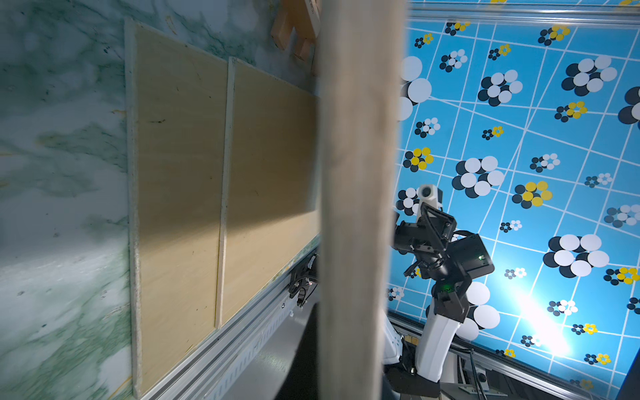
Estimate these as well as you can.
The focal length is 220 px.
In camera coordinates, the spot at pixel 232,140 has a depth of 0.245 metres.
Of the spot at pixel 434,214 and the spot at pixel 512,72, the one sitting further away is the spot at pixel 512,72.
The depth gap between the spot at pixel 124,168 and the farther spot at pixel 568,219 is 0.502 metres.
